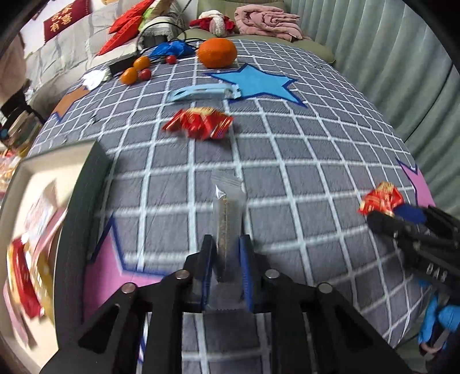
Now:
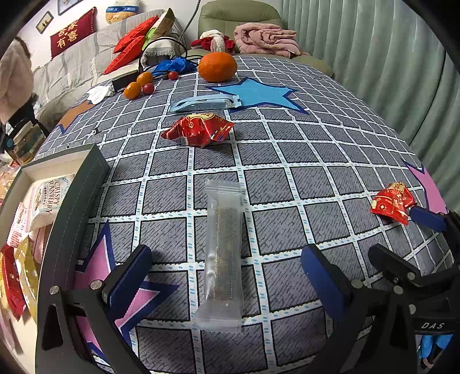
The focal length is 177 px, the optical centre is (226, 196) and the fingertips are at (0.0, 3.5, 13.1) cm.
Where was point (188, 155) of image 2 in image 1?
[188, 148]
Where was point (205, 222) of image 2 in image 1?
[206, 215]
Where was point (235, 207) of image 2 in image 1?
[238, 199]
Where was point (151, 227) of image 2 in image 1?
[155, 221]
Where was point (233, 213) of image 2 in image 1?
[235, 205]
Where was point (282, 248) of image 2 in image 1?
[274, 241]
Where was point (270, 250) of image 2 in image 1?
[263, 243]
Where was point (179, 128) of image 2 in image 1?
[179, 121]
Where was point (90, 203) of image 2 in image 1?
[94, 198]
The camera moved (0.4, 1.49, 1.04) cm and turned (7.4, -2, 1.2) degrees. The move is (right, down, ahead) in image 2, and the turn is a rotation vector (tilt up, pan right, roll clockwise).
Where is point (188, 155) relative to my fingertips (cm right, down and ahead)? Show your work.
In image 1: (188, 148)
Lens distortion: small
Corrected for the turn = (188, 148) rotated by (-7.4, 2, -1.2) degrees = (195, 173)
Disparity in y = 173 − 155 = 18 px
Pixels from centre = 173 − 196 = -23 px
Depth = (focal length × move down − pixels from centre × move ahead) / disparity = (177 × 1.49 − (-23) × 1.04) / 18 = (263.73 − (-23.92)) / 18 = 287.65 / 18 = 16.0 cm
Right of the camera = (x − centre x) × depth / focal length = (188 − 226) × 16.0 / 177 = -3.4 cm
Down from the camera = (y − centre y) × depth / focal length = (155 − 196) × 16.0 / 177 = -3.7 cm
Offset = (right, down, depth) − fingertips = (-3.4, -3.7, 16.0) − (0.0, 3.5, 13.1) = (-3.4, -7.2, 2.9) cm
Between the fingers? no
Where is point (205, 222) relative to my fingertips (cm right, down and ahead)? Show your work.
In image 1: (206, 215)
Lens distortion: small
Corrected for the turn = (206, 215) rotated by (-7.4, 2, -1.2) degrees = (213, 239)
Disparity in y = 239 − 222 = 17 px
Pixels from centre = 239 − 196 = 43 px
Depth = (focal length × move down − pixels from centre × move ahead) / disparity = (177 × 1.49 − 43 × 1.04) / 17 = (263.73 − 44.72) / 17 = 219.01 / 17 = 12.9 cm
Right of the camera = (x − centre x) × depth / focal length = (205 − 226) × 12.9 / 177 = -1.5 cm
Down from the camera = (y − centre y) × depth / focal length = (222 − 196) × 12.9 / 177 = 1.9 cm
Offset = (right, down, depth) − fingertips = (-1.5, 1.9, 12.9) − (0.0, 3.5, 13.1) = (-1.5, -1.6, -0.2) cm
Between the fingers? maybe
